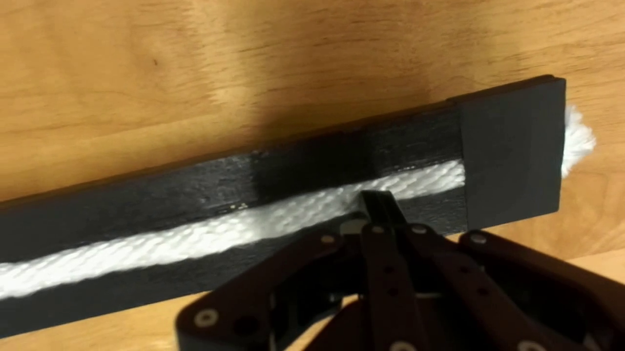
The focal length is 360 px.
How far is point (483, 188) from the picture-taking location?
0.587 feet

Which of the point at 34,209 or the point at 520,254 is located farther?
the point at 34,209

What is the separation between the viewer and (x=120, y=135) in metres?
0.208

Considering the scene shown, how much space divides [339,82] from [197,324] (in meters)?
0.158

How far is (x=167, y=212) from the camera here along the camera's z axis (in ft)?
0.558

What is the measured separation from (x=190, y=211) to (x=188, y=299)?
0.110 m

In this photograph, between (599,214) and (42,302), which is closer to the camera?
(42,302)

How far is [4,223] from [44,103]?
0.071 metres

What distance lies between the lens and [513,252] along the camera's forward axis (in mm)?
113

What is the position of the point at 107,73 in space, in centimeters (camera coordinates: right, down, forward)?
(-11.2, -5.7, 19.5)

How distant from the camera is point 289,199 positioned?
174mm

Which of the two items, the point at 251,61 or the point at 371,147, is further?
the point at 251,61

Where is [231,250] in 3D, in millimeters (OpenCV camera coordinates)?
(-42, 37, 181)

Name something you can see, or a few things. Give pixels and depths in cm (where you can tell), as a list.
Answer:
- long white braided rope (232,229)
- frayed white tuft (578,141): 17.6 cm
- flat black cover (512,156): 17.4 cm

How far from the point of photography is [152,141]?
0.690ft

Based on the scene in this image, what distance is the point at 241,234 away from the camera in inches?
7.02

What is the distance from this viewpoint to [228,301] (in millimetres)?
91

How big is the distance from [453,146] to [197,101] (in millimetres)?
140
